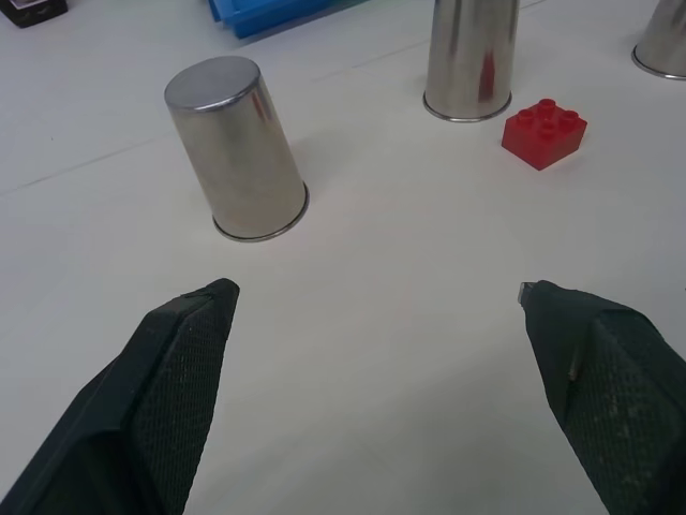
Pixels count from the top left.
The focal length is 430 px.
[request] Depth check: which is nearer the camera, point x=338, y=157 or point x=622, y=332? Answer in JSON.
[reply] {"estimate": "point x=622, y=332"}
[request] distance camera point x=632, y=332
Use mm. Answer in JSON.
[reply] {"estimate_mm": 68}
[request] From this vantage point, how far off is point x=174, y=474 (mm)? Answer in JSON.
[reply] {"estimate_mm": 66}
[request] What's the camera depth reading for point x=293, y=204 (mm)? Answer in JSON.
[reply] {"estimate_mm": 241}
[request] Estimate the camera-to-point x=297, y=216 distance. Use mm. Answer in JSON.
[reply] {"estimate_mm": 246}
